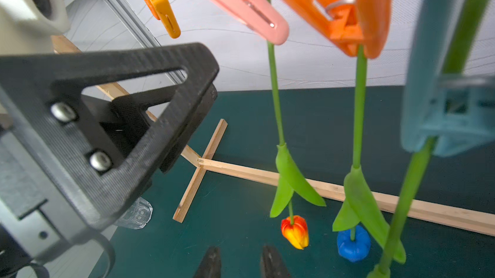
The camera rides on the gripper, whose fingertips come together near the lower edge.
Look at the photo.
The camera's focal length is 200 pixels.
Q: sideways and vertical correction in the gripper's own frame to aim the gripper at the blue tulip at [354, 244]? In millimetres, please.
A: You'd move 171mm to the right and 157mm down.
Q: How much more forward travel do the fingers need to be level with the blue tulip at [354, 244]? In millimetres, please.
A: 137mm along the approach axis.
